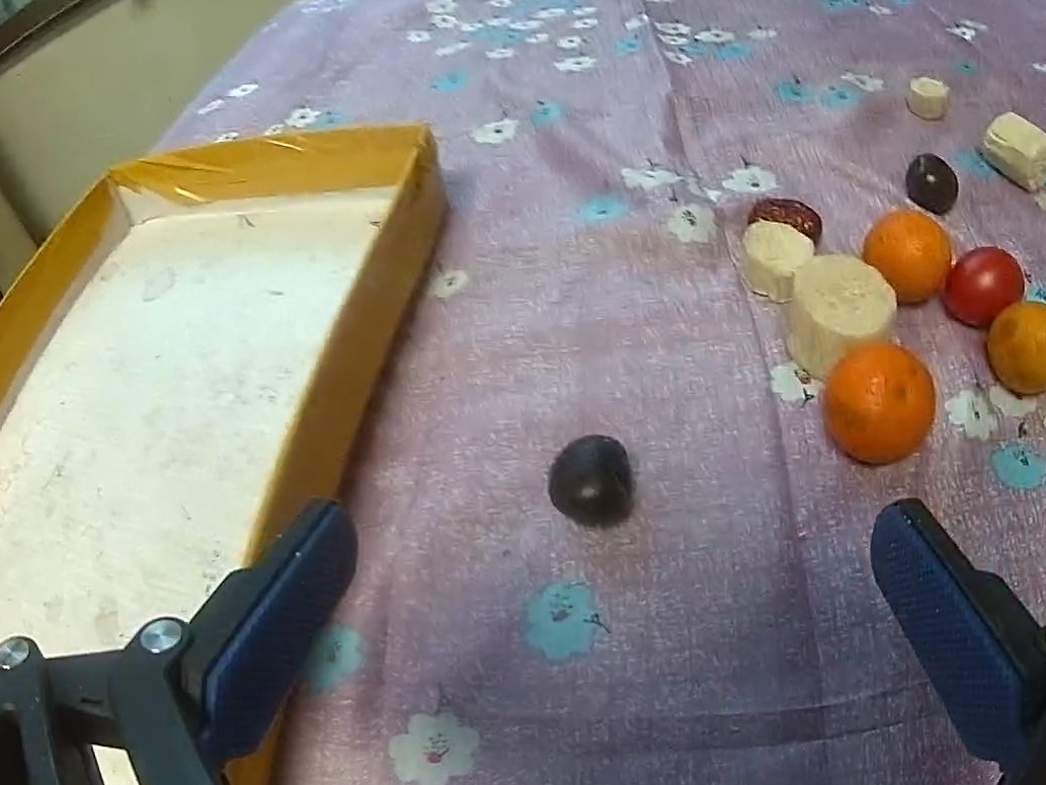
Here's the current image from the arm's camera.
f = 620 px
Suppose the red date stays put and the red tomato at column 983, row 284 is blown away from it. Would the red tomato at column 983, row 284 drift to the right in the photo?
yes
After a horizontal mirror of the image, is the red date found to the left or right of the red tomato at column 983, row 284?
right
